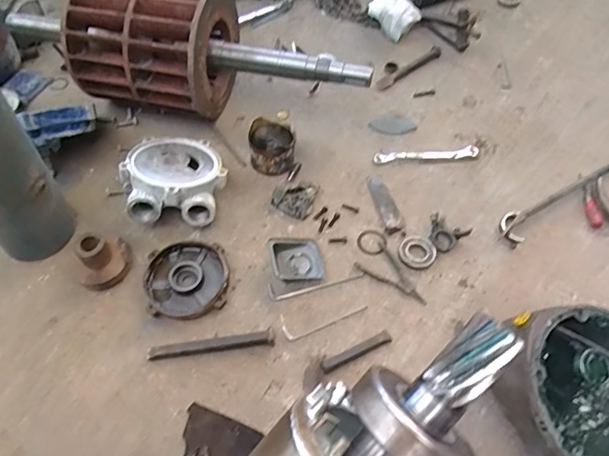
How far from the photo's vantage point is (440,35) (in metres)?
1.331

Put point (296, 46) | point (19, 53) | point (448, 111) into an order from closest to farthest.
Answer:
point (448, 111) → point (296, 46) → point (19, 53)

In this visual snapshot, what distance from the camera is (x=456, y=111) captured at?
117.8cm

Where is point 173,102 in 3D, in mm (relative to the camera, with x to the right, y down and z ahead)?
(-312, -300, 1111)

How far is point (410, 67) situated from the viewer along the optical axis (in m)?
1.260

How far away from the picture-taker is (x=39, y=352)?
843mm

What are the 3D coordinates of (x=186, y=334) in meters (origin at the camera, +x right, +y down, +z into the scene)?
(-0.213, 0.193, 0.842)

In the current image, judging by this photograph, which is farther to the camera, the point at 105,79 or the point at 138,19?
the point at 105,79

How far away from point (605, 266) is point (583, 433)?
39.6 cm

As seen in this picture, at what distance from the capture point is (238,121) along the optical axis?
118.6cm

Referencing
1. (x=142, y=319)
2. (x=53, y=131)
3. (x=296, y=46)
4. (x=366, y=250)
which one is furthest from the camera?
(x=296, y=46)

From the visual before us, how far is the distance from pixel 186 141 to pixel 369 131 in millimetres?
427

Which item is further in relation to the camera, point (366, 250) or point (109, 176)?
point (109, 176)

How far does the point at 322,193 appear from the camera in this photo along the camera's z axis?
3.355 ft

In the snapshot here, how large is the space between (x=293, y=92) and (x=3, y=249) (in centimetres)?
77.1

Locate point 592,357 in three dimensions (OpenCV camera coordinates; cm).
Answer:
(36.8, 16.6, 63.6)

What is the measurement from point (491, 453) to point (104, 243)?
74.4 cm

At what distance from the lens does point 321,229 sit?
975 mm

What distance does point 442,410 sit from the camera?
0.698ft

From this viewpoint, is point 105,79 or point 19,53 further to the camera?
point 19,53

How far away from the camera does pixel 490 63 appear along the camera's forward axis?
1275 mm

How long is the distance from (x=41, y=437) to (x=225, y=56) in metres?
0.823

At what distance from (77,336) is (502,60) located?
1.215 m
